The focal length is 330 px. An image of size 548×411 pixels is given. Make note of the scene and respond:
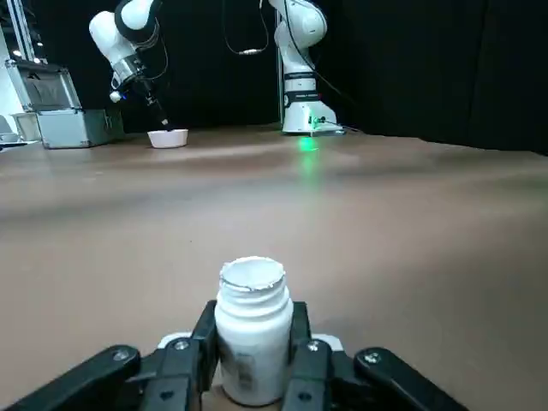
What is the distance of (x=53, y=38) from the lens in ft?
4.781

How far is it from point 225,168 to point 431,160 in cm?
39.5

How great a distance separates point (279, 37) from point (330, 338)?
119.6 centimetres

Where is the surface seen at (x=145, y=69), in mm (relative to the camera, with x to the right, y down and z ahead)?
(-377, -406, 954)

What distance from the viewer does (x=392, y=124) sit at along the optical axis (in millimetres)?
1017

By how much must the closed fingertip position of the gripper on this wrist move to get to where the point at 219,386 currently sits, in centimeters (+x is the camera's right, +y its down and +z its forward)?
(-1.7, 2.9, -0.7)

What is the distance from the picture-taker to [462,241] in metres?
0.284

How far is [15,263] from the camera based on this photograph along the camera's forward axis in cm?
27.9

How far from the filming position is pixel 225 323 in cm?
12.6

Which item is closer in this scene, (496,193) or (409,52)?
(496,193)

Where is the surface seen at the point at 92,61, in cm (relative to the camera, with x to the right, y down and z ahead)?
(-84.6, -69.1, 152.4)

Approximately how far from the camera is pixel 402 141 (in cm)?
89.7

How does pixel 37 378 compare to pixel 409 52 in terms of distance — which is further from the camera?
pixel 409 52

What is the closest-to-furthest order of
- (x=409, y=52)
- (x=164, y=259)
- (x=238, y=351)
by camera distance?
(x=238, y=351), (x=164, y=259), (x=409, y=52)

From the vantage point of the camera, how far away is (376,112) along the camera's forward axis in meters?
1.076

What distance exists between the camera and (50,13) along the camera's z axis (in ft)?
4.683

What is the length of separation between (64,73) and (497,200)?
58.70 inches

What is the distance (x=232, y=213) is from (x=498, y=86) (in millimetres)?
667

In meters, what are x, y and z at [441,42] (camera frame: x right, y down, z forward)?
(0.405, -0.410, 0.804)

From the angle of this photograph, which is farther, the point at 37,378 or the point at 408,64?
the point at 408,64

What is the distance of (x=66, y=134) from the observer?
3.556 ft

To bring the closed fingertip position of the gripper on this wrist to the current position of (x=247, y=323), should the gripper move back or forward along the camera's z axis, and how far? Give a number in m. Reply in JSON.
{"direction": "back", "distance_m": 0.031}

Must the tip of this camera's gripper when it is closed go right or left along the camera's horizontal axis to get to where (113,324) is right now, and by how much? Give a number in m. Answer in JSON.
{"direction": "left", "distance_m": 0.088}

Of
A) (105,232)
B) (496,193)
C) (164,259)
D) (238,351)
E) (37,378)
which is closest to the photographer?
(238,351)

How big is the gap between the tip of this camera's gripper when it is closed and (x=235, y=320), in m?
0.032

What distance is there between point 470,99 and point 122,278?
0.823 meters

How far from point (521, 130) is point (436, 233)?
0.544 metres
